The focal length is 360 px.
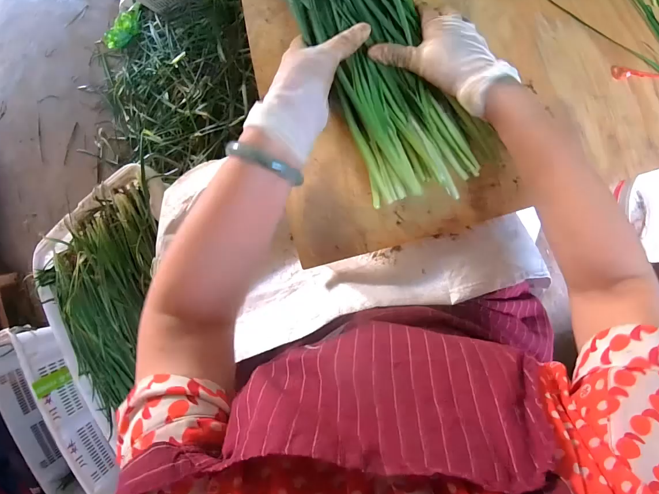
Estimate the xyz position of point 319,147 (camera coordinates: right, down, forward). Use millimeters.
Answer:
(-12, -100, 347)

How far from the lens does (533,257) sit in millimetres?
323

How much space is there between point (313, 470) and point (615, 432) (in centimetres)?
16.7

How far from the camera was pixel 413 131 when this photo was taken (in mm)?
292

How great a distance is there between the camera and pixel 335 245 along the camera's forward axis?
35.2 centimetres

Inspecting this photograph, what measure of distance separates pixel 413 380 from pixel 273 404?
0.277 feet

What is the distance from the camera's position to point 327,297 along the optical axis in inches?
13.97

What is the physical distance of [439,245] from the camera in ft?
1.162

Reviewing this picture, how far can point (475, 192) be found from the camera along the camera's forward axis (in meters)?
0.324

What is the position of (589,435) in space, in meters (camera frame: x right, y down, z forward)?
(0.136, 0.105, 0.132)

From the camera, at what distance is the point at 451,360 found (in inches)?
8.22

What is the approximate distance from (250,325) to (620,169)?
0.457 metres

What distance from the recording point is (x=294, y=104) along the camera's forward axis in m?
0.255

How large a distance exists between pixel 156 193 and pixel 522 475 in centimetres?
61.0

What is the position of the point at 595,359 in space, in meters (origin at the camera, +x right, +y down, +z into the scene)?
(0.170, 0.076, 0.174)

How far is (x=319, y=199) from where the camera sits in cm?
35.1
